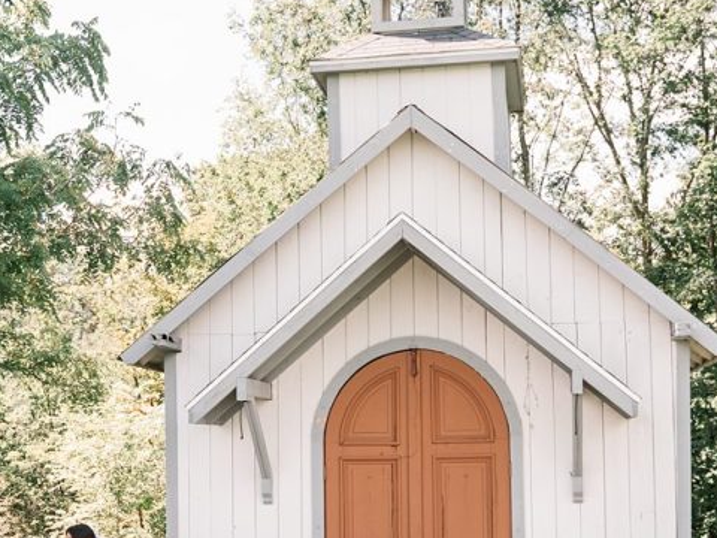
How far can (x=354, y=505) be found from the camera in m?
10.7

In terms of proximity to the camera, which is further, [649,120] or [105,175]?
[649,120]

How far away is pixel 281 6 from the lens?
26.7 metres

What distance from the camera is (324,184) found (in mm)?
10895

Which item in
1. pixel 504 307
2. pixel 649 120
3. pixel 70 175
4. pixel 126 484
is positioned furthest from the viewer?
pixel 649 120

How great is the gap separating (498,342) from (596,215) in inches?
554

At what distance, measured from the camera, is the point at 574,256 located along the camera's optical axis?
10.7 m

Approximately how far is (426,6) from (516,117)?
3611 mm

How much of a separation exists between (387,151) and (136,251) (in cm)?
585

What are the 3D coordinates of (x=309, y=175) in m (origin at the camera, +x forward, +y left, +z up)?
(24.65, 0.98, 1.84)

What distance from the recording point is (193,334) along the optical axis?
1115 centimetres

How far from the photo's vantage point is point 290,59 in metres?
26.7

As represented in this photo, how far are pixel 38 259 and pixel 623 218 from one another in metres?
13.6

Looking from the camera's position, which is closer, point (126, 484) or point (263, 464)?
point (263, 464)

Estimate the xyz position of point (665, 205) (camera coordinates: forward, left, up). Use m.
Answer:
(24.48, -5.89, 1.20)

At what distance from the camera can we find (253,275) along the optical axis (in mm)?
11131

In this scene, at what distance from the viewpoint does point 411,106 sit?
35.7 feet

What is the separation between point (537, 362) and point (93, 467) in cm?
1053

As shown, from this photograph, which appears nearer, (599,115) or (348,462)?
(348,462)

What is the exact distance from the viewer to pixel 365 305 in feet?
36.1

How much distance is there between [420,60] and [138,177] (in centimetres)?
441

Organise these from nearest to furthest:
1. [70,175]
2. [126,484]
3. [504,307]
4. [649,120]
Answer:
[504,307] → [70,175] → [126,484] → [649,120]

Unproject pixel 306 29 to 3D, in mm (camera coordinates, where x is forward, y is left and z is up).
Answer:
(26546, 1115, 5065)
